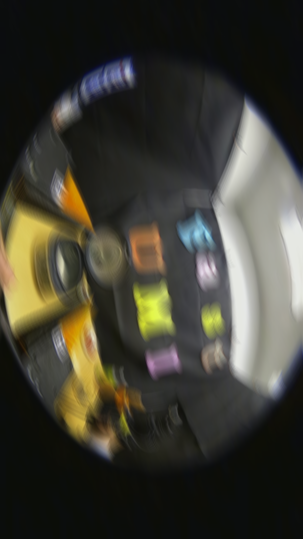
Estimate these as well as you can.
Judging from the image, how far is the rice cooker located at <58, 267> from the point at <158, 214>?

Approximately 97.5 cm

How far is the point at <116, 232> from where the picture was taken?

Approximately 44.6 cm

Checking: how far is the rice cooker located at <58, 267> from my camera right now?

Approximately 30.7 cm

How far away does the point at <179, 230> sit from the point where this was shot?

Approximately 110.5 cm

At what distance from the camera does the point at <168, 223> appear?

Approximately 110.4 cm

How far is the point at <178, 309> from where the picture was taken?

Approximately 103.4 cm

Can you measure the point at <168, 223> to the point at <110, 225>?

Approximately 56.3 cm

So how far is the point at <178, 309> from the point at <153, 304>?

Approximately 23.8 cm

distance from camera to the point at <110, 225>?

Approximately 104.1 cm

